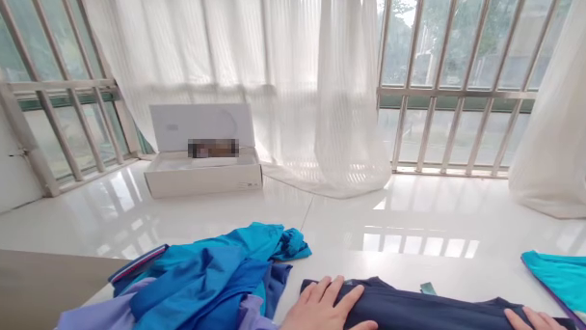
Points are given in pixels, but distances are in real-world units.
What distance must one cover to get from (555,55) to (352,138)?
0.71 metres

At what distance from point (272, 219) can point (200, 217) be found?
0.38 m

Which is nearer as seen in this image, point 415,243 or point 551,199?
point 551,199

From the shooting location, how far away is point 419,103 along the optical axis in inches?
40.93

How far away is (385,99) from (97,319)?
3.430 feet

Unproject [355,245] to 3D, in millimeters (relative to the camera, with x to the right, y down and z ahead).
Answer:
(310, 520, 1424)

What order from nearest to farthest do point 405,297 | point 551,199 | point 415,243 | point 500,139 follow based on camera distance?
point 405,297 < point 551,199 < point 500,139 < point 415,243

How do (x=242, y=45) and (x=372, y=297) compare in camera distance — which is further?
(x=242, y=45)

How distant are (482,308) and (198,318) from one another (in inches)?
15.88

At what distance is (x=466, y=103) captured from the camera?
1.00 m

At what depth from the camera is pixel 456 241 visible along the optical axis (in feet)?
4.29

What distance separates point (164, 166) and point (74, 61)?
522 mm

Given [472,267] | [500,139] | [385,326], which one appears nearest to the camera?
[385,326]

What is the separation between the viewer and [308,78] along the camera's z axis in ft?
3.27

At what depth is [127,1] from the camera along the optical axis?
106.6cm

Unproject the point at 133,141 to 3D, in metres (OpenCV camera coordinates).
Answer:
(-0.695, -0.137, 1.452)

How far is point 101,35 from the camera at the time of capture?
1129 mm

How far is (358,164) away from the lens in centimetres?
111.9

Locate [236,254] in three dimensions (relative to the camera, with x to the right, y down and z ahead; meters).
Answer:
(-0.087, 0.190, 0.491)

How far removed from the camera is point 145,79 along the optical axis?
119.5 cm

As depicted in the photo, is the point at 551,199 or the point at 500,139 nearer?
the point at 551,199

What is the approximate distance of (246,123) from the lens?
1.18 metres

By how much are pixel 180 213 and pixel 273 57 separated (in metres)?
1.03
